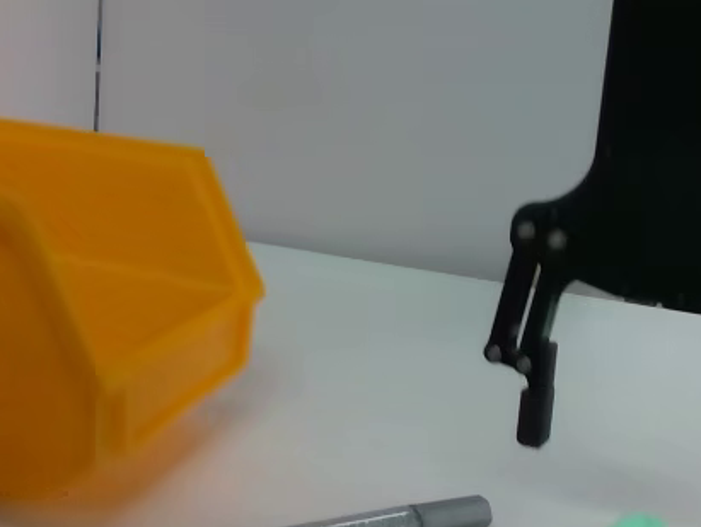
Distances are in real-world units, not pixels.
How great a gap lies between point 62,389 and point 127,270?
131mm

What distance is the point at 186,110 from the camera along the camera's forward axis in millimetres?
816

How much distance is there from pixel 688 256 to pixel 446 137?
48.3cm

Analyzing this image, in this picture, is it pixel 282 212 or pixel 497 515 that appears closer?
pixel 497 515

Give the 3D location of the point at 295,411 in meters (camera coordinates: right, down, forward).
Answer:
(-0.026, 0.071, 0.494)

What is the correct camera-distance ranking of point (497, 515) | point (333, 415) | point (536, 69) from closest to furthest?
1. point (497, 515)
2. point (333, 415)
3. point (536, 69)

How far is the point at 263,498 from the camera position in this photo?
0.409m

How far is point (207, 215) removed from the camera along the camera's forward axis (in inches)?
18.14

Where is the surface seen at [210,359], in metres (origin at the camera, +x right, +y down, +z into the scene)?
(-0.058, 0.040, 0.433)

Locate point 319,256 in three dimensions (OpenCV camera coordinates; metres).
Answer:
(-0.023, -0.005, 0.778)

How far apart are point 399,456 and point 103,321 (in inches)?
5.85

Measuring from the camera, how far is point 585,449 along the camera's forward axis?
1.605 ft

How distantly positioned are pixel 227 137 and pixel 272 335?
26.3 centimetres

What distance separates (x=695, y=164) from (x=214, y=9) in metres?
0.562

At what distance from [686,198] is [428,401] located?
0.246 meters

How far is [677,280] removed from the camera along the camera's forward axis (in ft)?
1.004

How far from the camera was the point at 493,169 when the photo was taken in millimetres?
775

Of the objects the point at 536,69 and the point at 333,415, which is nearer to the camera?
the point at 333,415

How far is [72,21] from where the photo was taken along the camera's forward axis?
78.0 cm

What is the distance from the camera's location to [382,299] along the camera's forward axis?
69.0cm

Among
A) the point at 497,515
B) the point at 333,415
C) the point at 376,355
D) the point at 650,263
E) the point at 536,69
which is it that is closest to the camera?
the point at 650,263

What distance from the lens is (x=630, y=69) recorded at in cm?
29.4

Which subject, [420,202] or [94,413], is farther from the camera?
[420,202]
